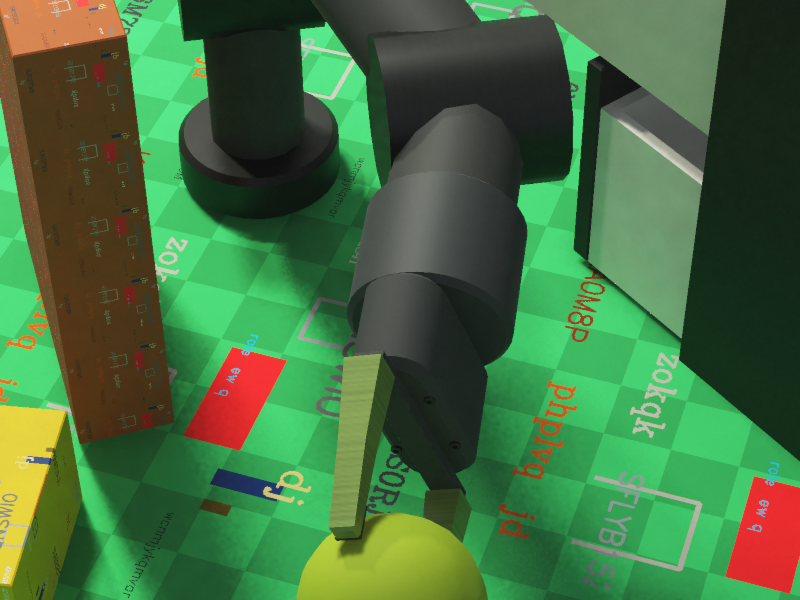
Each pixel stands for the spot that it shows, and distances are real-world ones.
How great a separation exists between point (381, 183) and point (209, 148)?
13.52 inches

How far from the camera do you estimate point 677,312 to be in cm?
122.5

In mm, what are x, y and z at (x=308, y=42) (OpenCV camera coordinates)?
(-65, -182, 1450)

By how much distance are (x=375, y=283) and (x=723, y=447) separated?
37.8 centimetres

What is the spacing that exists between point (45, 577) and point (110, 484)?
0.299 feet

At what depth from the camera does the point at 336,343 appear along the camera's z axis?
4.067 ft

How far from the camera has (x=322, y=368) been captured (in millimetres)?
1225

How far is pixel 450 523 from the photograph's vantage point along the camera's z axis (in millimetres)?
886

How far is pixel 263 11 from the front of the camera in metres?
1.22

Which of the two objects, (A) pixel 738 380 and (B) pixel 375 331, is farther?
(A) pixel 738 380

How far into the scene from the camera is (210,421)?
3.922ft

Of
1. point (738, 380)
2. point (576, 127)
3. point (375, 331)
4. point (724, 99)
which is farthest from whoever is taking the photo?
point (576, 127)

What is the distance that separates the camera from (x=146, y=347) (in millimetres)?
1145

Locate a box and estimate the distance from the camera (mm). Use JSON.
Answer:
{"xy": [86, 208], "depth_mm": 1062}

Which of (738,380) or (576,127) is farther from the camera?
(576,127)

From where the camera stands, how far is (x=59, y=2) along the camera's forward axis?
1.01m

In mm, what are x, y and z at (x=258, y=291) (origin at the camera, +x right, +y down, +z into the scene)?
(-88, -5, 1272)

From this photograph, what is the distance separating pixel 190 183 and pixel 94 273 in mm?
238
